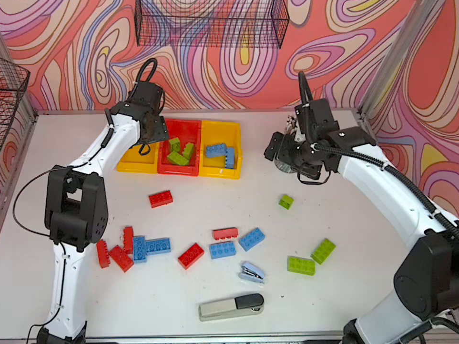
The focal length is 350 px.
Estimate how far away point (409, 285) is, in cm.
48.4
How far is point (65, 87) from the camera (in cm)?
121.0
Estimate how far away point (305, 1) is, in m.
0.999
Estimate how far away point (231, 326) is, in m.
0.792
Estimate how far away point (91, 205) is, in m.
0.570
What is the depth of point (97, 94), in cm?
123.6
